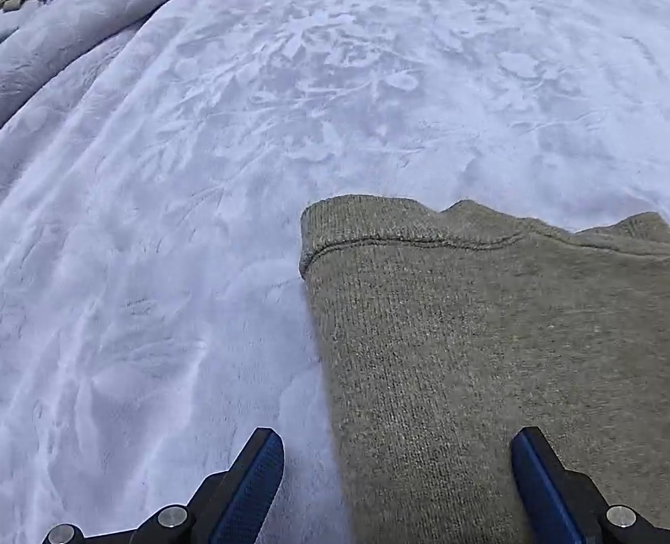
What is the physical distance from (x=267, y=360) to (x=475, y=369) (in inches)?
3.17

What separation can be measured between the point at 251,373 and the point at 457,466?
0.088m

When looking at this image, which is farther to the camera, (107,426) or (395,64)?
(395,64)

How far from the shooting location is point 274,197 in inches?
8.00

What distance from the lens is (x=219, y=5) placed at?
1.050 feet

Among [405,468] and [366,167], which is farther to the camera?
[366,167]

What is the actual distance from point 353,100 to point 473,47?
10.5cm

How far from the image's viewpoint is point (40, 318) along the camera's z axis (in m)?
0.186

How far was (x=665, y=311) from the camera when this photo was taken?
12.3 cm

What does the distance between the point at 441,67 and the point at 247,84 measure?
127 mm

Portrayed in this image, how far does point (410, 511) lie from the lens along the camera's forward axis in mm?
98

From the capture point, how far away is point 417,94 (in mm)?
234

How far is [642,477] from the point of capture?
96 millimetres

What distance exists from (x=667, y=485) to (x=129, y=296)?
9.42 inches

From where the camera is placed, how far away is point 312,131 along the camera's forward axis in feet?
0.739

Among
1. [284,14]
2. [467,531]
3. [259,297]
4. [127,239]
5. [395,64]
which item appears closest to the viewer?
[467,531]

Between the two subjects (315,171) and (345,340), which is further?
(315,171)

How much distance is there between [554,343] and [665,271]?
0.065m

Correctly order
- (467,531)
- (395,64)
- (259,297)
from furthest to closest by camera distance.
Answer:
1. (395,64)
2. (259,297)
3. (467,531)

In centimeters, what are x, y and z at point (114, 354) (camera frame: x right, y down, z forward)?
(-10.3, 3.4, 16.8)

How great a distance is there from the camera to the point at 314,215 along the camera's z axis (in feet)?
0.528

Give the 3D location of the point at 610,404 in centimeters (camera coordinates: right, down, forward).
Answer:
(9.4, 4.4, 11.3)

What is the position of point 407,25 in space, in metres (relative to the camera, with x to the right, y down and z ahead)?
(0.046, -0.188, 0.267)
